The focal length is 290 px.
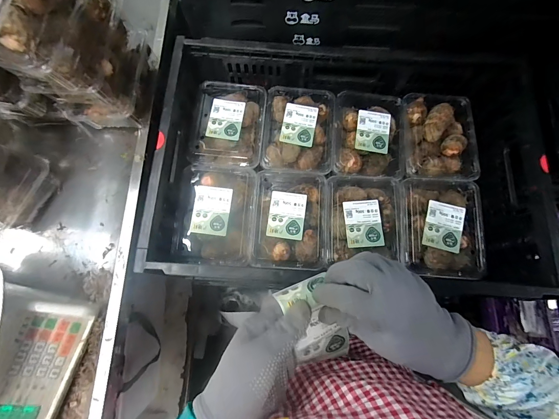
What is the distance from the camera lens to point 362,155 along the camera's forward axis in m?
0.563

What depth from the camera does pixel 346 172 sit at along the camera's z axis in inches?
21.44

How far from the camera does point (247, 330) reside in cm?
26.8

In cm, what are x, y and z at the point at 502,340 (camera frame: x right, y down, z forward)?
(21.1, 12.4, 26.9)

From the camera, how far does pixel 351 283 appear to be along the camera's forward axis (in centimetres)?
25.4

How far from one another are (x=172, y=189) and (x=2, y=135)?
0.915 ft

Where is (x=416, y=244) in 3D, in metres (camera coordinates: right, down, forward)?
(0.232, 0.060, 0.489)

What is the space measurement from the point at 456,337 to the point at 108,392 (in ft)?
1.566

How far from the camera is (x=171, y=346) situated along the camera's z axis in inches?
38.86

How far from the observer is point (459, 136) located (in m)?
0.553

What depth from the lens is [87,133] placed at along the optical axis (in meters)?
0.565

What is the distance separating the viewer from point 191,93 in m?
0.545

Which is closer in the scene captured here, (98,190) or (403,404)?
(403,404)

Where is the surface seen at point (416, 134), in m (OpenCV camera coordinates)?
(0.267, -0.146, 0.567)

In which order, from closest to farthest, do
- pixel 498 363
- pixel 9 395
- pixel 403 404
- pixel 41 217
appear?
1. pixel 403 404
2. pixel 498 363
3. pixel 9 395
4. pixel 41 217

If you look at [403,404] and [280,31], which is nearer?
[403,404]

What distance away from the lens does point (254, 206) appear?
0.500 m

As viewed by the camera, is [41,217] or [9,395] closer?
[9,395]

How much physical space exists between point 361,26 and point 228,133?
27.3 centimetres

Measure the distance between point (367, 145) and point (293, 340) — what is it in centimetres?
40.0

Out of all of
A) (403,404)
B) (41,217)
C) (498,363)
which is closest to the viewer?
(403,404)

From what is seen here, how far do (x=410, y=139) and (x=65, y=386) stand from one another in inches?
28.22
